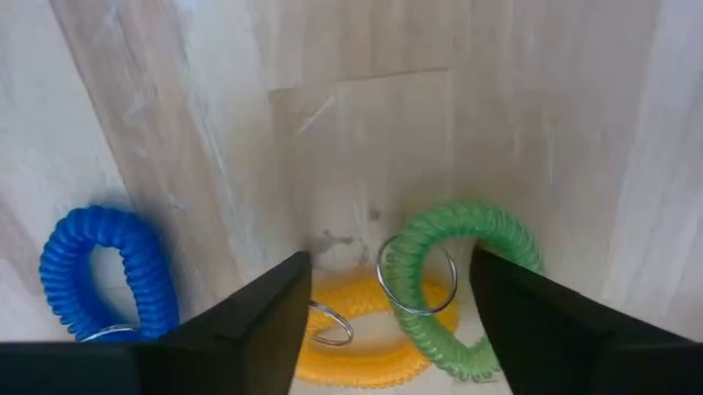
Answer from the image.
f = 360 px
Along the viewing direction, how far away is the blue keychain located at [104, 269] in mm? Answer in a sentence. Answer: The camera is 113 mm from the blue keychain located at [104, 269].
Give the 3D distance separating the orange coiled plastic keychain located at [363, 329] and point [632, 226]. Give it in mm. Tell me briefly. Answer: Estimated: 90 mm.
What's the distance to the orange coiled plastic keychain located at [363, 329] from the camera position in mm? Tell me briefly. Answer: Roughly 125 mm from the viewpoint.
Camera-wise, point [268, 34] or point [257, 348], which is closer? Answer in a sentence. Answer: Point [257, 348] is the nearer one.
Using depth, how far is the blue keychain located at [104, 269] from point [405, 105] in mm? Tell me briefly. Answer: roughly 107 mm
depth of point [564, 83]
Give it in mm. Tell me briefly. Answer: Maybe 88 mm.
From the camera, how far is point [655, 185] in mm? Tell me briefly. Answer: 100 mm or so.
